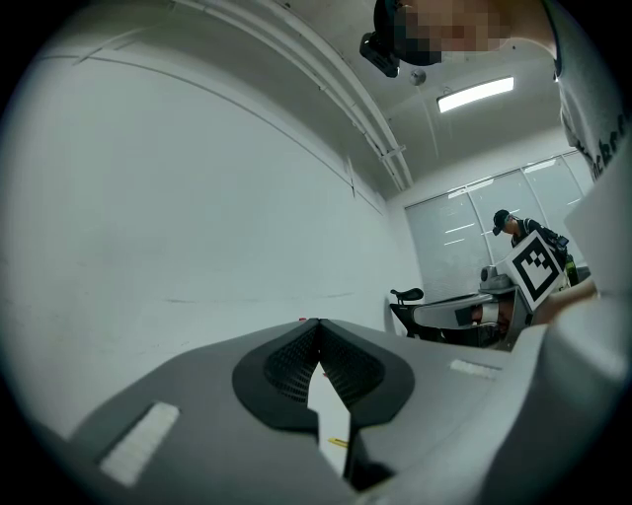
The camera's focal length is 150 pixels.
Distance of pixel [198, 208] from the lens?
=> Roughly 43.6cm from the viewpoint.
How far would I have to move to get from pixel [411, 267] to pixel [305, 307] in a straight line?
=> Just about 197.8cm.
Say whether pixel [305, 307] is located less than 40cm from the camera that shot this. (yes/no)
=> no
